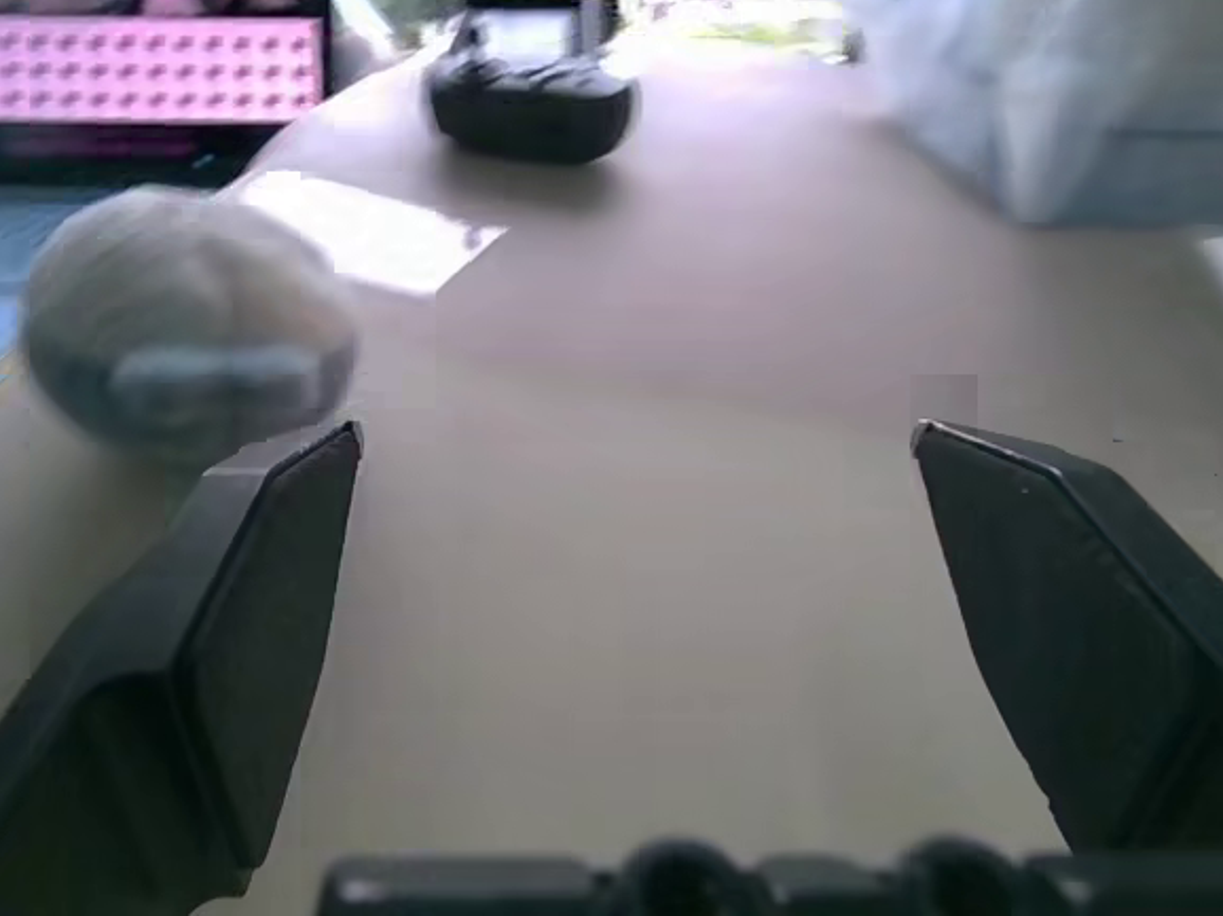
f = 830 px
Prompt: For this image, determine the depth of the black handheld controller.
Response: About 35.6 cm.

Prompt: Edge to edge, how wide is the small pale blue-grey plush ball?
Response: About 9.0 cm.

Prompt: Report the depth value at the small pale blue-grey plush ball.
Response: About 19.8 cm.

